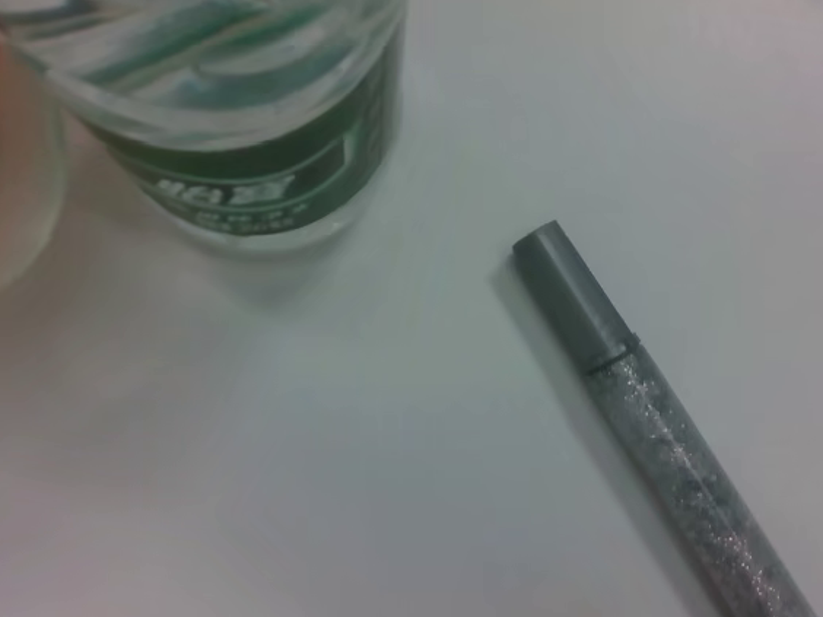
Find the true width of the cap located at (558, 277).
Around 1.3 cm across.

Need the cap located at (558, 277)'s length.
My estimate is 3.2 cm.

What's the distance from my viewpoint to the bottle located at (234, 79)?
I'd say 10.9 cm.

Distance of the cap located at (558, 277) relative to the bottle located at (234, 79)?
I'd say 10.3 cm.

